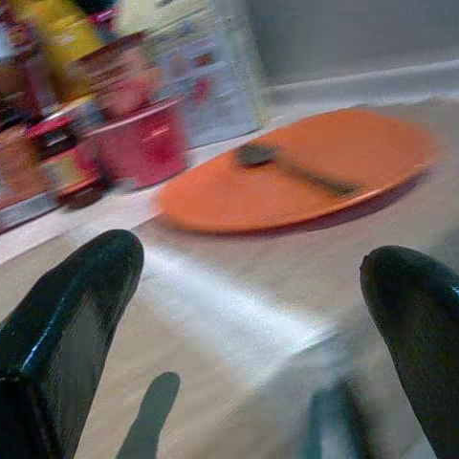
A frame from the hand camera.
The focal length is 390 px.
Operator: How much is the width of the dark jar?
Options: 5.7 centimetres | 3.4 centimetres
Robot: 5.7 centimetres
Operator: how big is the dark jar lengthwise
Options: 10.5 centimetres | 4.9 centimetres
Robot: 10.5 centimetres
